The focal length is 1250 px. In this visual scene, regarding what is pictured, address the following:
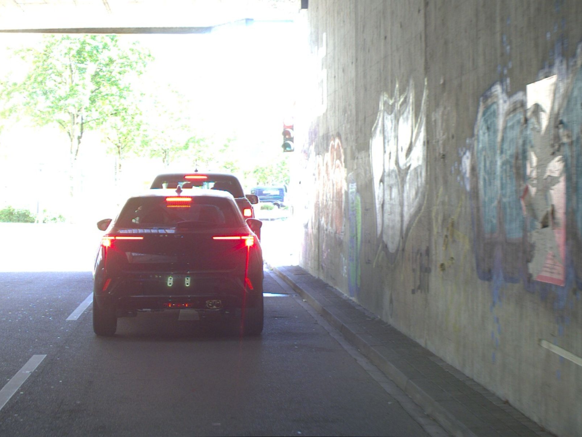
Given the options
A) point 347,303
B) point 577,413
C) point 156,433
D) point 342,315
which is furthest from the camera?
point 347,303

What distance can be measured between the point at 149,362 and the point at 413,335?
270 cm

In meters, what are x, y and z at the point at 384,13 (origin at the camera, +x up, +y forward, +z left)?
(2.32, 14.20, -1.07)

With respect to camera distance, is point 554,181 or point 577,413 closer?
point 577,413

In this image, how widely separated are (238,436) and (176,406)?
3.93 ft

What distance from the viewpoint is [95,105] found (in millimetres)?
61169

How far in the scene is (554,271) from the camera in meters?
7.43

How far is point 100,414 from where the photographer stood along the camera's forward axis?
8.60m

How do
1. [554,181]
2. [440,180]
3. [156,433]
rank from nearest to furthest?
[554,181]
[156,433]
[440,180]

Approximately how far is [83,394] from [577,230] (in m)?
4.17

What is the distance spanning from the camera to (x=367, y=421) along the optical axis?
8.40 meters

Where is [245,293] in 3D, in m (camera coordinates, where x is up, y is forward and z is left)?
(-0.75, 12.53, 0.46)

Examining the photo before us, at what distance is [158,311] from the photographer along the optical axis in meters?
12.9

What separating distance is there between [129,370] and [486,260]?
3.34 m

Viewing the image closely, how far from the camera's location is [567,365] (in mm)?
7172

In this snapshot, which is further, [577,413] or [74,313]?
[74,313]

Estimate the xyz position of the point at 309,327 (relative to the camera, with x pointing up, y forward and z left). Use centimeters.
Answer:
(-123, 1418, -21)

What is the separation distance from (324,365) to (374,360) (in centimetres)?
64

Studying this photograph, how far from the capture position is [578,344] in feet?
22.8

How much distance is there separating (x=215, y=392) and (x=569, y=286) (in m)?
3.46

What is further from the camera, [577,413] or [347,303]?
[347,303]

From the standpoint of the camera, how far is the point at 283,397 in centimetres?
943

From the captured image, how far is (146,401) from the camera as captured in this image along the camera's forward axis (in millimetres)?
9104
